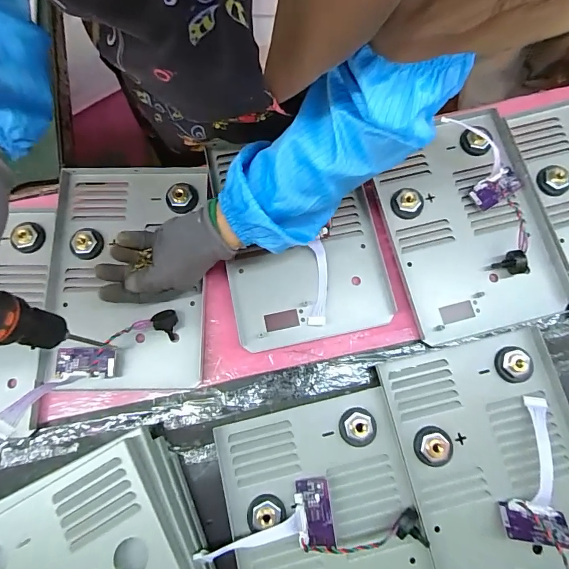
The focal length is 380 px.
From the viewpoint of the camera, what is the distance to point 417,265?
447 mm

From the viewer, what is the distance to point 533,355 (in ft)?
1.355

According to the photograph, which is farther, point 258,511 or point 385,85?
point 258,511

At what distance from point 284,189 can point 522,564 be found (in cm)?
42.7

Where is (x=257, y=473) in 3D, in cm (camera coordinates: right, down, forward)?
(-2.7, 19.3, 38.9)

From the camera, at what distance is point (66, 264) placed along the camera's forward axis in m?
0.456

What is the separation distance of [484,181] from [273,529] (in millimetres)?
439

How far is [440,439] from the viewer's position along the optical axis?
1.269 ft

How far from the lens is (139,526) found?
1.113 ft

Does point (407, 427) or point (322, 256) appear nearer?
point (407, 427)

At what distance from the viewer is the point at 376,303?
0.449 m

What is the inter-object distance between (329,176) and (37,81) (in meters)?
0.251

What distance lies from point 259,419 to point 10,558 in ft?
0.800

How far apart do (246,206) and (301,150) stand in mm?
67

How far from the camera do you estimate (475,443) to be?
397 millimetres

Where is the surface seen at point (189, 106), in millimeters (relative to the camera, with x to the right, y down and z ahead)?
(-80, -151, 321)

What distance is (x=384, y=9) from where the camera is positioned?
19.8 centimetres

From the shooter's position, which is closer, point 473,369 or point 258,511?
point 258,511

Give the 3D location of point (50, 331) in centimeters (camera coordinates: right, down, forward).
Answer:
(-19.8, 4.0, 32.2)

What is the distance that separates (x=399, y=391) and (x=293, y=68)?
1.067 feet

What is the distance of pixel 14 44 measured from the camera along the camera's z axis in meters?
0.288
